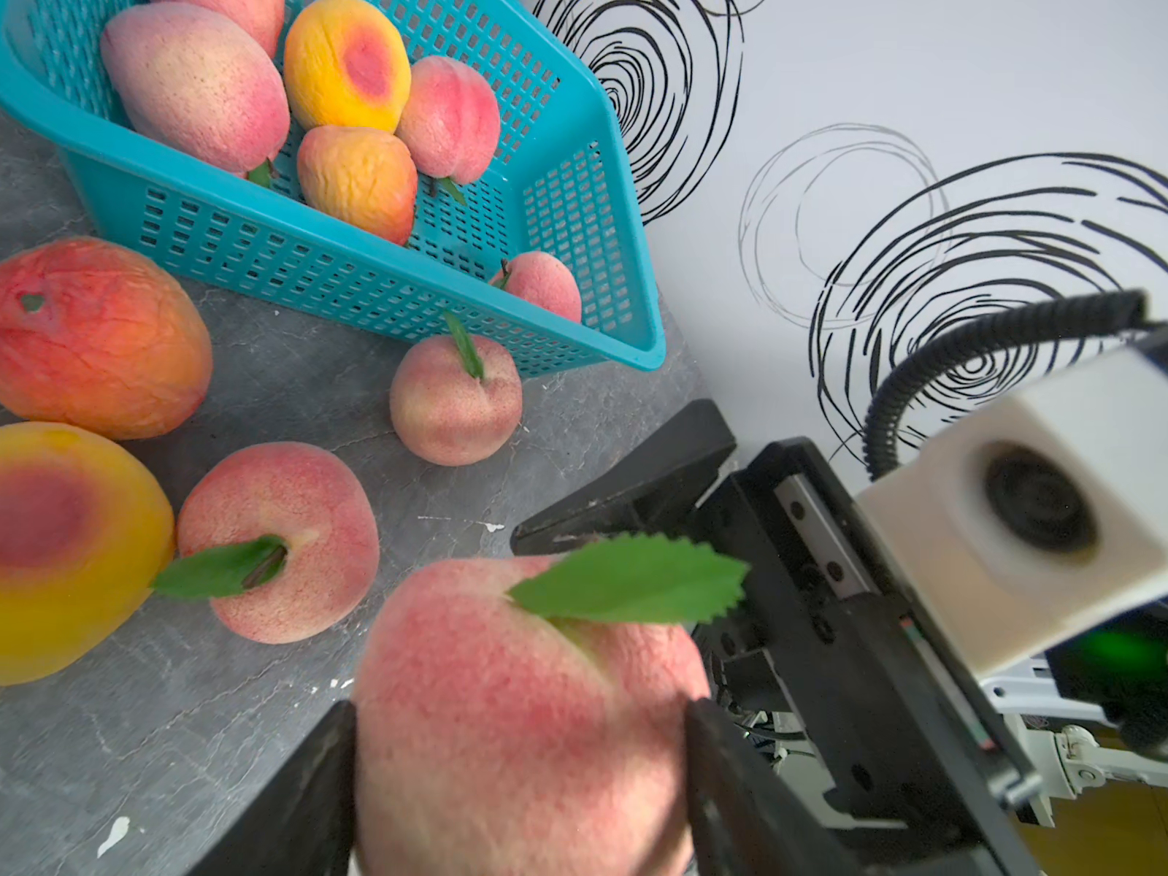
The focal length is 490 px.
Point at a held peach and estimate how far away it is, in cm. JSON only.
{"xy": [520, 721], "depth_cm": 7.8}
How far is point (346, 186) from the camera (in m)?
0.271
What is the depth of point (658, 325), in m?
0.357
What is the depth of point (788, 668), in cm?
16.3
